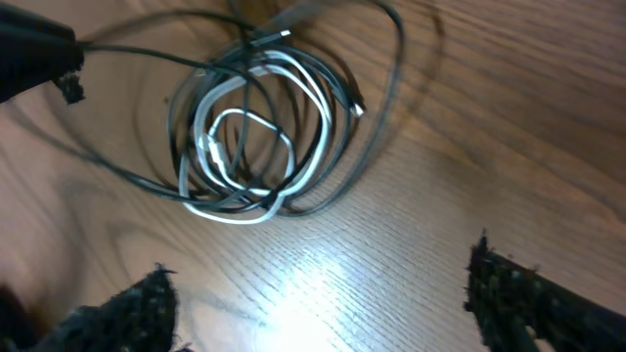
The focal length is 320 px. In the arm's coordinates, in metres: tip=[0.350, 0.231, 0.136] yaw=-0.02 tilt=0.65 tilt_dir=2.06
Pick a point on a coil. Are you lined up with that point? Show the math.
Coil: at (259, 138)
Spot straight below the gripper: (380, 247)
Offset right in the picture ≈ -0.099 m
Offset up in the picture ≈ 0.088 m
Picture right, in the arm's axes = (cos(yaw), sin(yaw)) = (cos(-0.02), sin(-0.02)) = (1.000, -0.020)
Picture up, in the arm's axes = (-sin(yaw), cos(yaw)) = (0.020, 1.000)
Move = offset right · picture right + offset up · picture up = -0.099 · (1.000, -0.020) + 0.088 · (0.020, 1.000) = (-0.097, 0.090) m
New position = tip + move = (0.350, 0.231) + (-0.097, 0.090) = (0.253, 0.321) m
Distance to move = √((-0.097)² + 0.090²) = 0.132 m
Lined up (within 0.02 m)? 0.132 ≥ 0.02, so no
